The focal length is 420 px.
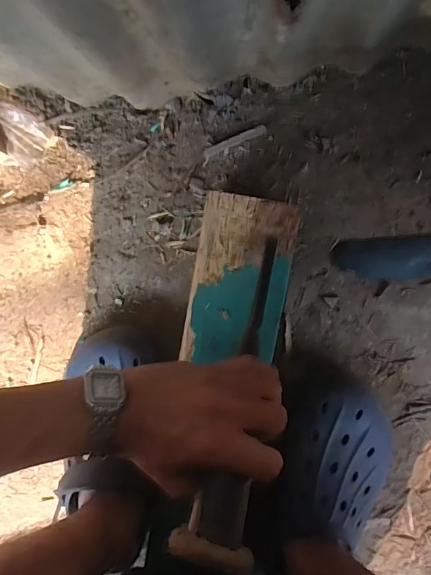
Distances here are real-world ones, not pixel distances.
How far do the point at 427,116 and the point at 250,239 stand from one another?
22.4 centimetres

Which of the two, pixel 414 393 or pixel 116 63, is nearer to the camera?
pixel 116 63

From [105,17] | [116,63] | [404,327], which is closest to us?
[105,17]

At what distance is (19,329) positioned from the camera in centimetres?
48.7

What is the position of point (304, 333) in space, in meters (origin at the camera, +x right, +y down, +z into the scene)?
(0.099, 0.051, 0.468)

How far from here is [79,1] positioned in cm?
27.0

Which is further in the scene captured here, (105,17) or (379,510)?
(379,510)

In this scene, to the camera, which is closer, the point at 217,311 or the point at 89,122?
the point at 217,311

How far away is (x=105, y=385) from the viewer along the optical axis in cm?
27.8

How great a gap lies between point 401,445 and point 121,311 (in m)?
0.35

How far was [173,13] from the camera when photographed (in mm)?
276

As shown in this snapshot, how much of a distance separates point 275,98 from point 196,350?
279 mm

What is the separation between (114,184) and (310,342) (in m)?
0.28

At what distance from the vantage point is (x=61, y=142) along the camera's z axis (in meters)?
0.48

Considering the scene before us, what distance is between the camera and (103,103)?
47.9cm

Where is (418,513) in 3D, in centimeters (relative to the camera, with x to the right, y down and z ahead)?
(23.5, 26.2, 49.1)

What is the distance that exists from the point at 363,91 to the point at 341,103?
0.082ft

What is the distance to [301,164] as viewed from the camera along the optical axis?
444 mm

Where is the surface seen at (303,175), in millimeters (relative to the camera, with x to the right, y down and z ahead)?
(92, -118, 446)

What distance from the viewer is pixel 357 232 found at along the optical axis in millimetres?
452

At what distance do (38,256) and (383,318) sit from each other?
0.39m

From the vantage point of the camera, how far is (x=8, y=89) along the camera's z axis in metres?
0.47

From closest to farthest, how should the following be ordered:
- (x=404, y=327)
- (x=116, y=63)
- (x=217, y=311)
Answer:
(x=116, y=63) < (x=217, y=311) < (x=404, y=327)
